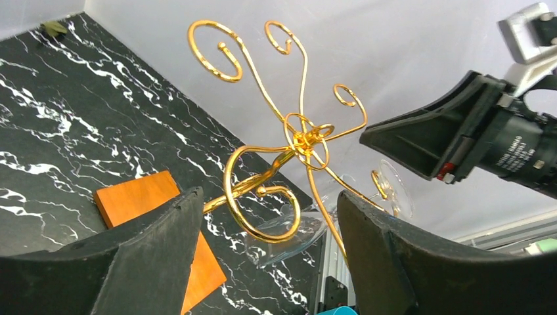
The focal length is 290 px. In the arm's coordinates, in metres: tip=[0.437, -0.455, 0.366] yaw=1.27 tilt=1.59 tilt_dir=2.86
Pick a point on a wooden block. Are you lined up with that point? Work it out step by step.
Wooden block: at (128, 199)
Where the gripper would land if lowered straight down: (89, 314)
Gap right in the image ≈ -0.011 m (measured parallel to the ground, though from here the point appears right of the landing spot)
Gap up in the image ≈ 0.148 m
Image right, in the arm's axes = (cos(yaw), sin(yaw)) = (cos(1.27), sin(1.27)) = (0.296, 0.955)
Image up, in the arm's axes = (-sin(yaw), cos(yaw)) = (-0.955, 0.296)
Move = gap right × image right + gap up × image up = -0.011 × (0.296, 0.955) + 0.148 × (-0.955, 0.296) = (-0.145, 0.033) m
Target = tip + move = (0.437, -0.455) + (-0.145, 0.033) = (0.292, -0.422) m
Length of the move = √((-0.145)² + 0.033²) = 0.149 m
Lined up (within 0.02 m)? 0.149 ≥ 0.02, so no
